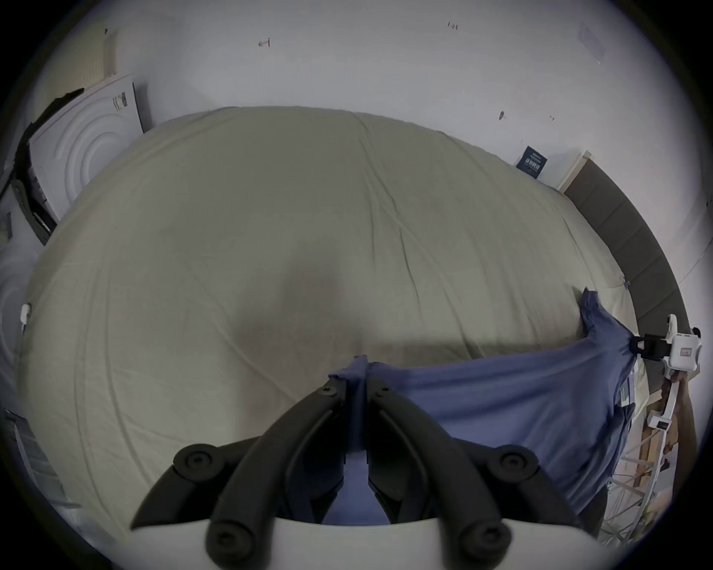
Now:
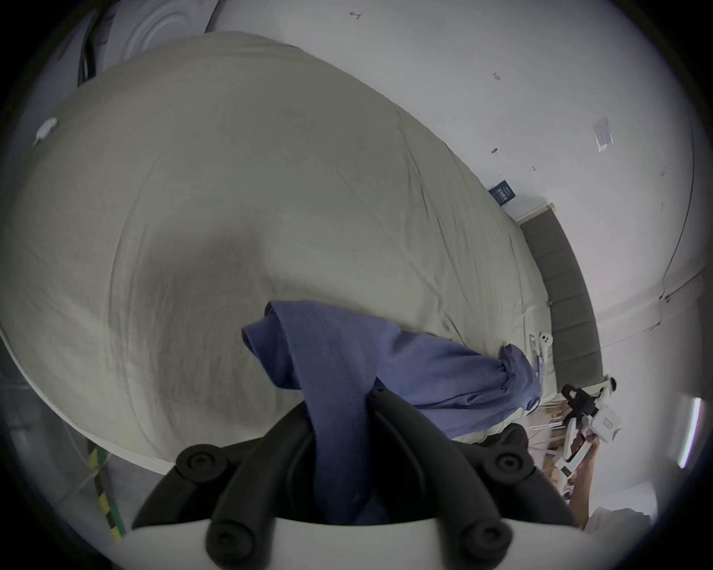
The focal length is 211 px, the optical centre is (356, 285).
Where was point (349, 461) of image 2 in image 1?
on the gripper
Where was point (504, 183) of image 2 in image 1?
[528, 149]
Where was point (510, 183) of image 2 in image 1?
[535, 147]
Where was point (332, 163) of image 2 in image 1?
[232, 288]
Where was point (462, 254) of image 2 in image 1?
[519, 317]
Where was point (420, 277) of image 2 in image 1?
hidden
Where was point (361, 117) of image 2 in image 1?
[302, 155]
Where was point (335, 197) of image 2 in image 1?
[237, 366]
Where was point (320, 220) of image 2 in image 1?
[220, 425]
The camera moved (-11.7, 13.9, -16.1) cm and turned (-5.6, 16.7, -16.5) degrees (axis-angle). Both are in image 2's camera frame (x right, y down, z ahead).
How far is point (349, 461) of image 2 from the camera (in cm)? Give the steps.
Same point in image 1: it moves with the camera, so can't triangulate
Depth ≈ 6.6 cm
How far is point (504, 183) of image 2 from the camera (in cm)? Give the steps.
Same point in image 1: (528, 149)
Lens distortion: too large to triangulate
Depth ≈ 102.3 cm
